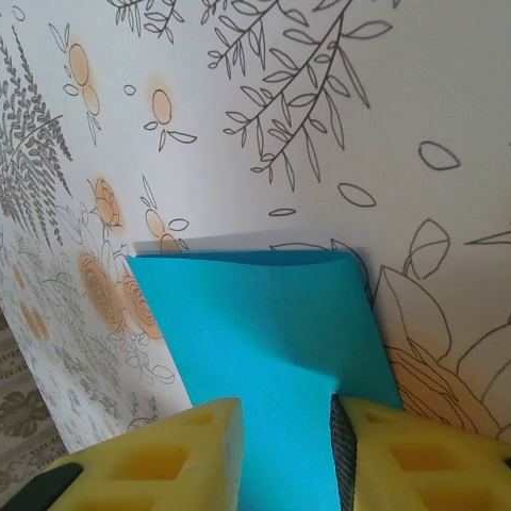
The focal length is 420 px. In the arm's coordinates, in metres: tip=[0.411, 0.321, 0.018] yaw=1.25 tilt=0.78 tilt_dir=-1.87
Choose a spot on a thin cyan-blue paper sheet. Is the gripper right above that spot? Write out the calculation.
Thin cyan-blue paper sheet: at (268, 329)
Spot straight below the gripper: (311, 397)
Error right in the image ≈ -0.013 m
Error up in the image ≈ 0.015 m
Image right, in the arm's axes = (cos(yaw), sin(yaw)) = (cos(1.25), sin(1.25)) = (0.315, 0.949)
Image up, in the arm's axes = (-sin(yaw), cos(yaw)) = (-0.949, 0.315)
Move = error right × image right + error up × image up = -0.013 × (0.315, 0.949) + 0.015 × (-0.949, 0.315) = (-0.018, -0.008) m
Target = tip + move = (0.411, 0.321) + (-0.018, -0.008) = (0.393, 0.313) m
Length of the move = √((-0.018)² + (-0.008)²) = 0.01970 m
Lined up (within 0.02 m)? 0.01970 < 0.02, so yes
